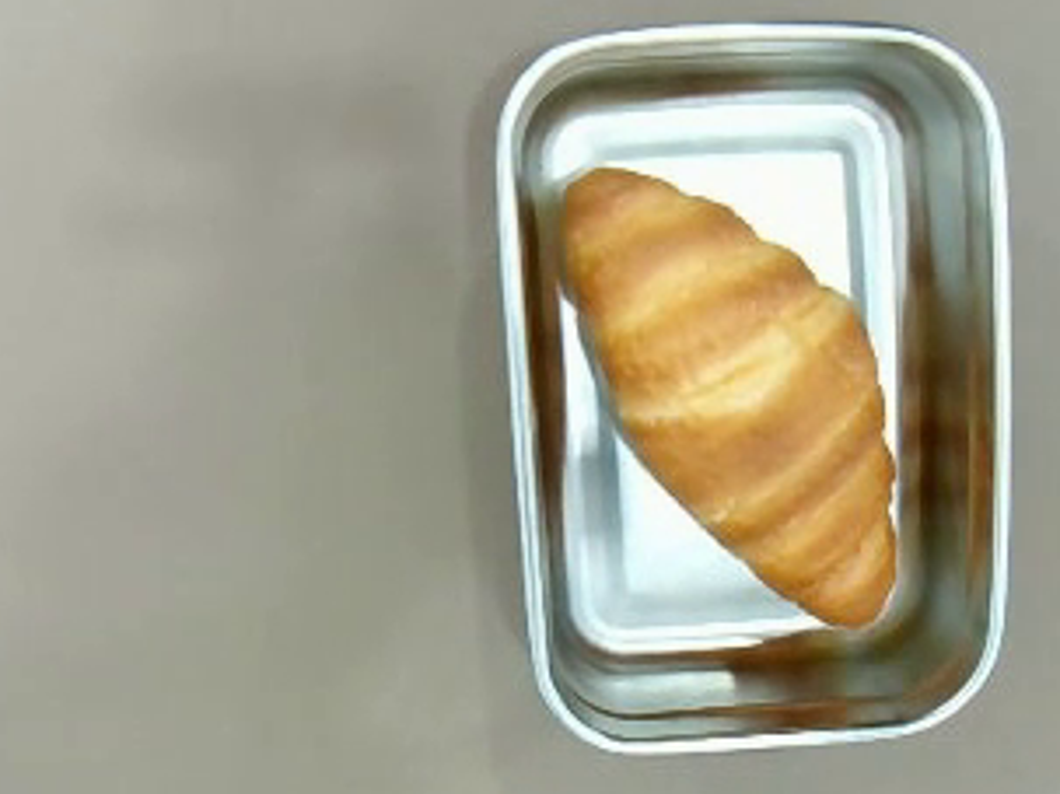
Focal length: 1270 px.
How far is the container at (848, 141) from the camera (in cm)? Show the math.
Physical span: about 19.6 cm
Opposite edges: (743, 24), (775, 744)
Span in the image = sqrt((775 - 743)^2 + (744 - 24)^2) = 721 px
Distance from the camera = focal length * physical span / span in the image = 1270 * 19.6 / 721 = 34.5 cm
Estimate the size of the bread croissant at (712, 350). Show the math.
Physical span: about 12.7 cm
Opposite edges: (563, 201), (895, 533)
Span in the image = sqrt((895 - 563)^2 + (533 - 201)^2) = 470 px
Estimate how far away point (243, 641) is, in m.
0.387
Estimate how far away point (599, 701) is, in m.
0.365
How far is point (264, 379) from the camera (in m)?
0.364
